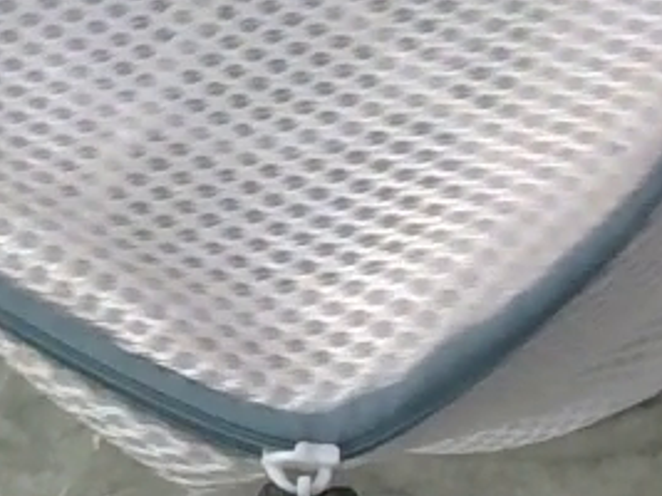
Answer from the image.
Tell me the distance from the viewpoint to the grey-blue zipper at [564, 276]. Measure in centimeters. 13.6 centimeters.
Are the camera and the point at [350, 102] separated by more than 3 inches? Yes.
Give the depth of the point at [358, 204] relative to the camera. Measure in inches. 5.7 inches.
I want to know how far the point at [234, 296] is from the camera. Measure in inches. 5.7 inches.
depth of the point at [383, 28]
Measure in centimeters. 15.2 centimeters.
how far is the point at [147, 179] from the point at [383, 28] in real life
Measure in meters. 0.039 meters.
